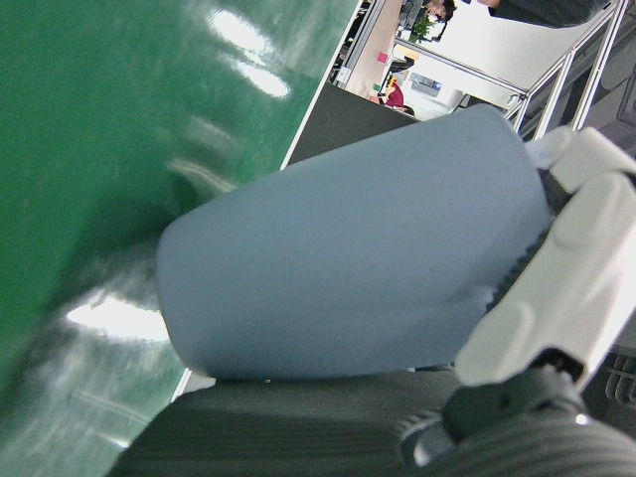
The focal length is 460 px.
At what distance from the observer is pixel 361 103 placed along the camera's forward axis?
1.962ft

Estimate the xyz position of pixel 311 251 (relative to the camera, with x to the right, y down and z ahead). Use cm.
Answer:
(-0.2, 0.2, 10.6)

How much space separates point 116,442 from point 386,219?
0.491 feet

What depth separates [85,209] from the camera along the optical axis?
0.099 meters

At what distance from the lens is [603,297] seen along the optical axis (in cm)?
7.4

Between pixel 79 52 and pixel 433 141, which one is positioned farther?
pixel 433 141

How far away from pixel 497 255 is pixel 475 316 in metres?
0.016

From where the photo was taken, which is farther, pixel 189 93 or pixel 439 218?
pixel 189 93

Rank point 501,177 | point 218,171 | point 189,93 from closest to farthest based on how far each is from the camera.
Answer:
point 501,177 → point 189,93 → point 218,171

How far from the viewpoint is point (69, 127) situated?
0.273 ft

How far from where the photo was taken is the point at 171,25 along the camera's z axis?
0.100 metres

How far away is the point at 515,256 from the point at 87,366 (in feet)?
0.387

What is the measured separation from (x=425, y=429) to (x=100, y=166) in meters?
0.082

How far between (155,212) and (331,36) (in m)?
0.164

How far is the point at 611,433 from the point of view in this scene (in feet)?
0.209

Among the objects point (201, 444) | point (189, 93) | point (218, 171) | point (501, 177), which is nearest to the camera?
point (201, 444)

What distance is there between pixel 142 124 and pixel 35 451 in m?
0.092

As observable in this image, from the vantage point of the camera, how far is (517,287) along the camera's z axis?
8.4 cm

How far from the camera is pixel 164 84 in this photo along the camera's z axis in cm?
10.7

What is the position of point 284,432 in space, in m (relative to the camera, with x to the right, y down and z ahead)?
(-0.006, 0.033, 0.078)

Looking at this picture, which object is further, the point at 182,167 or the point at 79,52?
the point at 182,167

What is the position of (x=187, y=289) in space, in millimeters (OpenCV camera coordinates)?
(-33, 12, 117)

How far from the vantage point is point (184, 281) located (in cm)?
11.7
